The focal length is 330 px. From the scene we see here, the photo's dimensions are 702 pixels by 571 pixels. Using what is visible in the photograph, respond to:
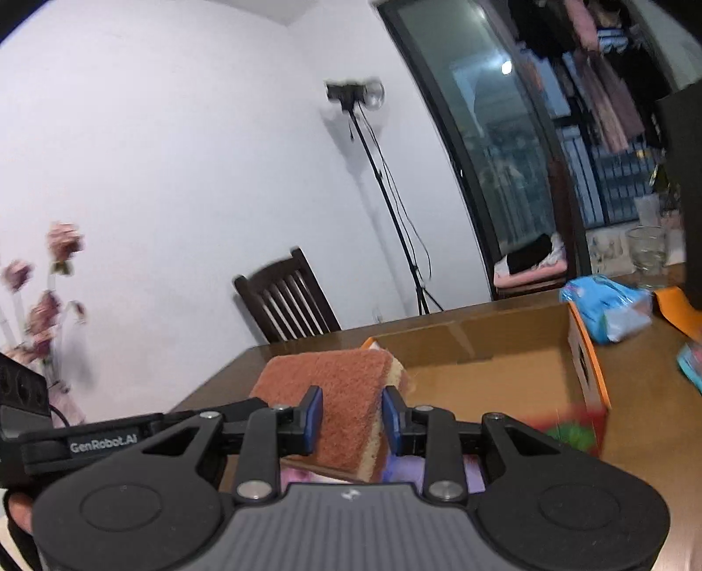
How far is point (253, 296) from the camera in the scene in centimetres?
102.3

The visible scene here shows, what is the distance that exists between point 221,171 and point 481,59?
1631 mm

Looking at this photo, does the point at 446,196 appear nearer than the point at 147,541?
No

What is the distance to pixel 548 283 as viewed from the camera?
1.361m

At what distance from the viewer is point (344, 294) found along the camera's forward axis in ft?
5.343

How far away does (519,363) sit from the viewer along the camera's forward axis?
0.415 m

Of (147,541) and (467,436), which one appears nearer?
(147,541)

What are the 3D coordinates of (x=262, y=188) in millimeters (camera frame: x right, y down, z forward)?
(-372, -534, 1242)

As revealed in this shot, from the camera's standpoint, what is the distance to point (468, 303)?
194.8 centimetres

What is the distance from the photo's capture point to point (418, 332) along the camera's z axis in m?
0.507

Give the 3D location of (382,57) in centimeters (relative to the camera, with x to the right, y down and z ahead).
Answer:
(17.8, -155.7, 148.8)

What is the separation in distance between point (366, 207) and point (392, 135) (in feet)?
1.600

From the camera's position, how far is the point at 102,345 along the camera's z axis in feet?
2.127

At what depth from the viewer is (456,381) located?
1.459ft

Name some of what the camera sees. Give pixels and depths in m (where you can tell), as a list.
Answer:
- dark chair [289,299]: 1.209 m
- glass [647,252]
- light stand [393,219]
- blue plastic packet [607,309]: 0.344 m

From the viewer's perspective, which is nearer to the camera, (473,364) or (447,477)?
(447,477)

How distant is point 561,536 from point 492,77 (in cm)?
215.3

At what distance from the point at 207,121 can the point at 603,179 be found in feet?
11.283
